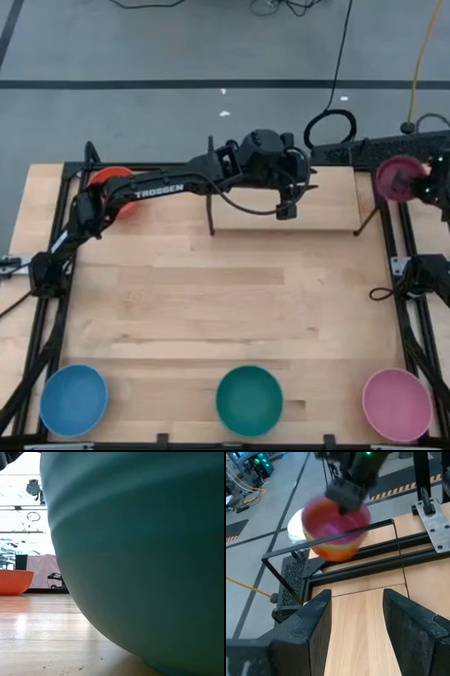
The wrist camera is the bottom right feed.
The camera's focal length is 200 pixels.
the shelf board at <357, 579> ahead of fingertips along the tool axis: 31.2 cm
